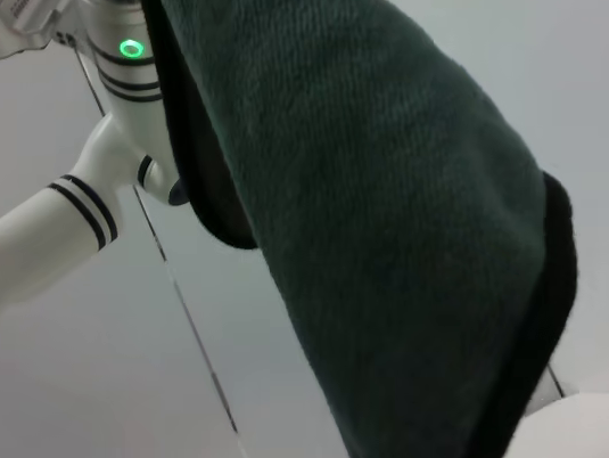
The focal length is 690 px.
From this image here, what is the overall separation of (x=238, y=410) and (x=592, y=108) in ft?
1.616

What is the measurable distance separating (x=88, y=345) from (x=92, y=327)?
20mm

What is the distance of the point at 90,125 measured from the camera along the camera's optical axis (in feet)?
2.618

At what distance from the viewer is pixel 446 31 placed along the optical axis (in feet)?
2.676

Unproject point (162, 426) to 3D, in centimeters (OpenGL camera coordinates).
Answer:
(-15.5, -21.6, -76.3)

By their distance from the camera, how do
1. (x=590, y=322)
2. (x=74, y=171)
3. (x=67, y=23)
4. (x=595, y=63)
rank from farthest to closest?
(x=590, y=322), (x=595, y=63), (x=74, y=171), (x=67, y=23)

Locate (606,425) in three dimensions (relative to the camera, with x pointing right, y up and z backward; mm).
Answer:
(308, -200, -709)

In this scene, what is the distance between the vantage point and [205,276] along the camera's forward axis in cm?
79.6

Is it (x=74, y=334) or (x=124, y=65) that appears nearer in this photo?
(x=124, y=65)

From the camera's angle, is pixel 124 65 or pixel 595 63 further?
pixel 595 63

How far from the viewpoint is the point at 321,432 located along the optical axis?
0.795 metres

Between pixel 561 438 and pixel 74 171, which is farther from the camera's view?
pixel 561 438

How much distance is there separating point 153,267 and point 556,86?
1.566 ft

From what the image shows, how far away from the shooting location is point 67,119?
0.794 meters

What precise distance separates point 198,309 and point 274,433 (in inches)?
6.47

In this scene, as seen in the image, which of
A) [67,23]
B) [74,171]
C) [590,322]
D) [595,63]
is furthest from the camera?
[590,322]

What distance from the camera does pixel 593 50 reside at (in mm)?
657

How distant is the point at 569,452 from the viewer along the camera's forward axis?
68.0 centimetres

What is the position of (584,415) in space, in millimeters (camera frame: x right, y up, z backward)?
(310, -206, -770)

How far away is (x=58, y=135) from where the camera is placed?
788 millimetres

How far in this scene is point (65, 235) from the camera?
1.412 ft

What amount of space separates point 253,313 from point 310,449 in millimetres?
166

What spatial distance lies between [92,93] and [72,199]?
0.408m
